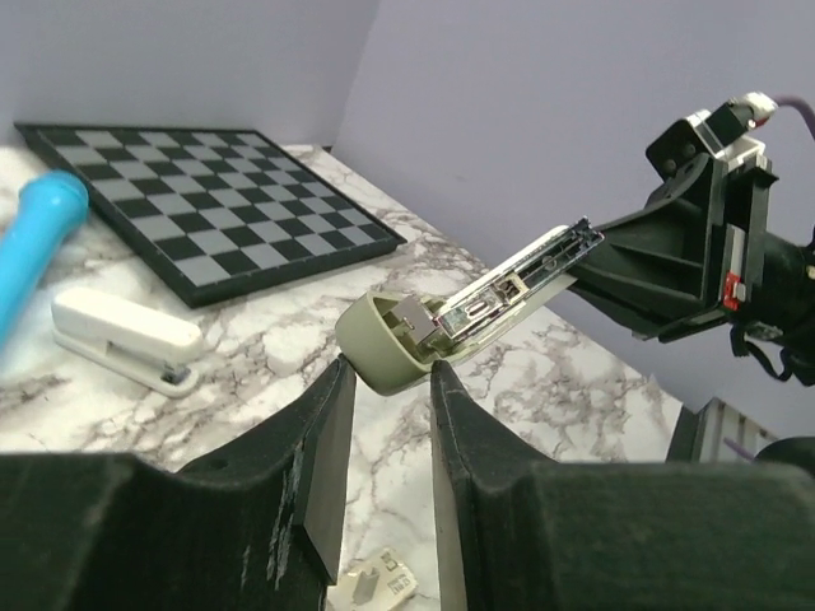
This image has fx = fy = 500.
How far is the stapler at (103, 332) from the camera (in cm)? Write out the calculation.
Physical span ≈ 9.9 cm
Endpoints: (53, 315), (188, 362)
Span in pixels = √((188 - 53)² + (362 - 315)²) = 143 px
Depth = focal length × physical span / span in pixels = 500 × 9.9 / 143 = 34.6 cm
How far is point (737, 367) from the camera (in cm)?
65.2
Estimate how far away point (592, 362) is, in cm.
64.2
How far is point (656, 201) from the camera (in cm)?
30.1
